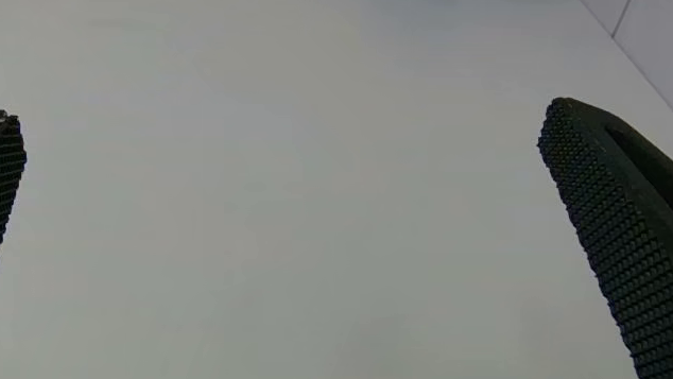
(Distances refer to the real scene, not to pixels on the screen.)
point-to-point distance pixel [219, 132]–pixel [494, 328]: 6.2 in
pixel [414, 50] z distance from camera: 17.0 in
estimated depth of pixel [425, 326]: 10.8 in
pixel [536, 248]/pixel [307, 30] farther from lens: Pixel [307, 30]
distance pixel [425, 326] to pixel [536, 248]: 2.8 in
pixel [219, 132] camera distance: 13.6 in
